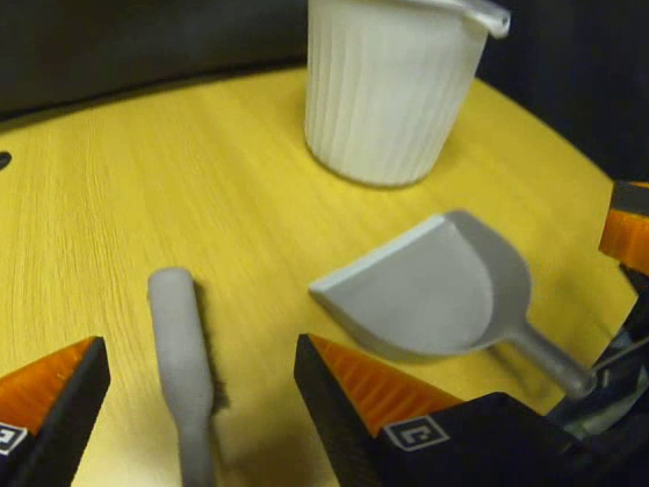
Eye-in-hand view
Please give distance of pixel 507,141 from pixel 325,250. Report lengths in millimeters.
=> Pixel 325,250 lies at a distance from pixel 507,141 of about 363 millimetres.
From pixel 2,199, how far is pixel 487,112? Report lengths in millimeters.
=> As the crow flies, pixel 2,199 to pixel 487,112 is 682 millimetres.
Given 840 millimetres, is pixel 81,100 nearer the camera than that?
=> Yes.
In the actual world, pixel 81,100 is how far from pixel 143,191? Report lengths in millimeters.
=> Pixel 81,100 and pixel 143,191 sit about 229 millimetres from each other.
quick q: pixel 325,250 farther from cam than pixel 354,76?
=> Yes.
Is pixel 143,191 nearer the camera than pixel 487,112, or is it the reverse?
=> Of pixel 143,191 and pixel 487,112, the one in front from the camera's view is pixel 143,191.
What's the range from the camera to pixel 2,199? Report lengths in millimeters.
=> The photo places pixel 2,199 at a depth of 277 millimetres.
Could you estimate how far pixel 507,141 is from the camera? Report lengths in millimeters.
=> From the viewpoint of this photo, pixel 507,141 is 487 millimetres away.
